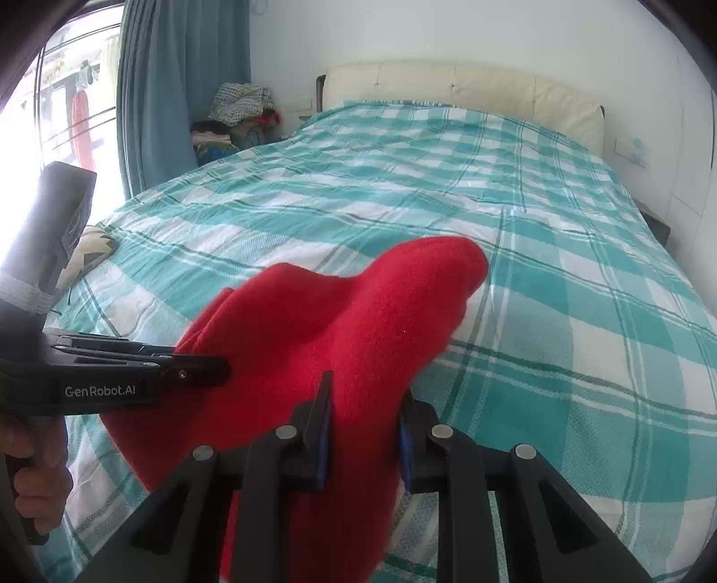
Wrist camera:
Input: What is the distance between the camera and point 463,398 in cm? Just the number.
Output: 17.7
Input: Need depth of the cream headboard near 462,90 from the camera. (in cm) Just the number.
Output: 97.1
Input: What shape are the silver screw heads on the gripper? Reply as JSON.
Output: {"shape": "round"}
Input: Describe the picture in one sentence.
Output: Black grippers hold up a red cloth in front of a bed with a teal and white checked cover, with a blue curtain and a bright window on the left.
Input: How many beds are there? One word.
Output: One
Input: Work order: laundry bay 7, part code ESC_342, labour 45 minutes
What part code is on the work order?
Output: ESC_342
